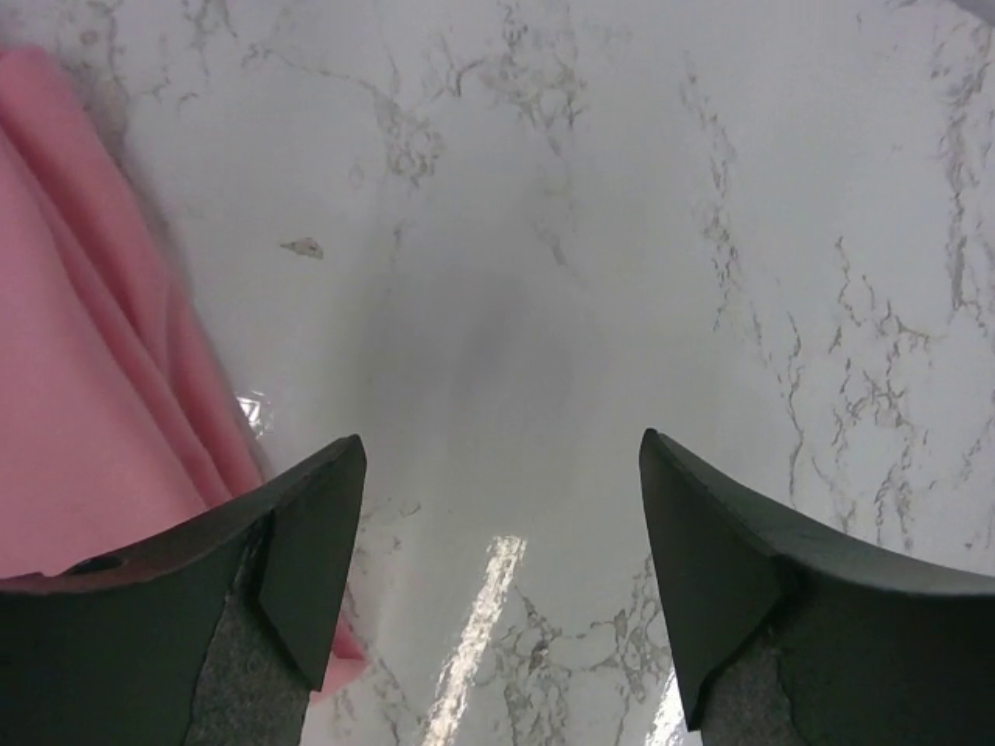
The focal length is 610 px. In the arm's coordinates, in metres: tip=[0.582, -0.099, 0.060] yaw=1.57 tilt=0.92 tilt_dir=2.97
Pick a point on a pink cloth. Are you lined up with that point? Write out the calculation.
Pink cloth: at (126, 443)
Spot straight below the gripper: (473, 438)
Error right in the image ≈ -0.086 m
Error up in the image ≈ 0.003 m
Image right, in the arm's axes = (cos(yaw), sin(yaw)) = (cos(1.57), sin(1.57)) = (0.001, 1.000)
Image up, in the arm's axes = (-sin(yaw), cos(yaw)) = (-1.000, 0.001)
Move = error right * image right + error up * image up = -0.086 * (0.001, 1.000) + 0.003 * (-1.000, 0.001) = (-0.003, -0.086) m
New position = tip + move = (0.582, -0.099) + (-0.003, -0.086) = (0.579, -0.185) m
Distance to move = sqrt((-0.003)^2 + (-0.086)^2) = 0.086 m
Lined up (within 0.02 m)? 0.086 >= 0.02, so no
